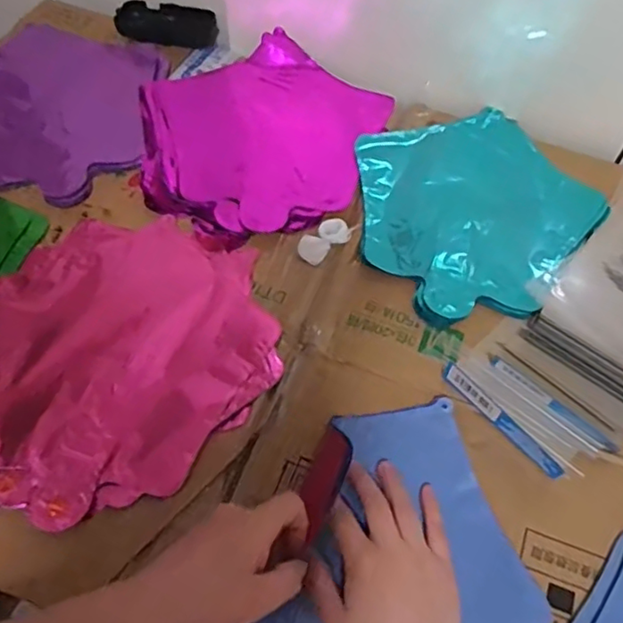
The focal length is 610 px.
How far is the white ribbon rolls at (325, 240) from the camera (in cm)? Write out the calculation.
Edges: (307, 263), (358, 223)
Physical size ~ 5.8 cm
Size in pixels = sqrt((358 - 307)**2 + (263 - 223)**2) = 65 px
Depth = focal length * physical size / size in pixels = 610 * 5.8 / 65 = 54.4 cm
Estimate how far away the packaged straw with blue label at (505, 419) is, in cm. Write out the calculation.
Edges: (445, 366), (560, 477)
Physical size ~ 12.1 cm
Size in pixels = sqrt((560 - 445)**2 + (477 - 366)**2) = 160 px
Depth = focal length * physical size / size in pixels = 610 * 12.1 / 160 = 46.1 cm
